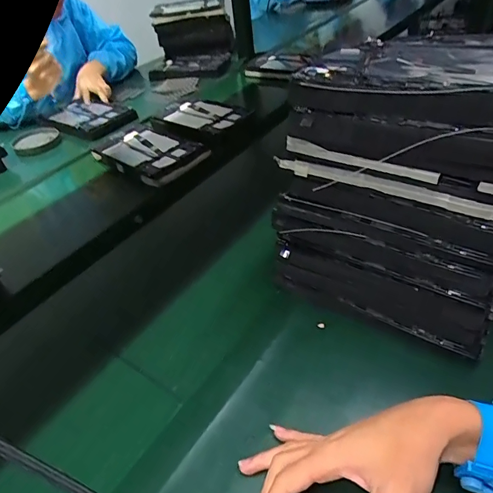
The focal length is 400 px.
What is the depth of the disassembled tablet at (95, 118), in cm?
105.0
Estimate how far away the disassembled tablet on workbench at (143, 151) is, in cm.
90.3
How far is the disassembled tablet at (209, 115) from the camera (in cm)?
99.8
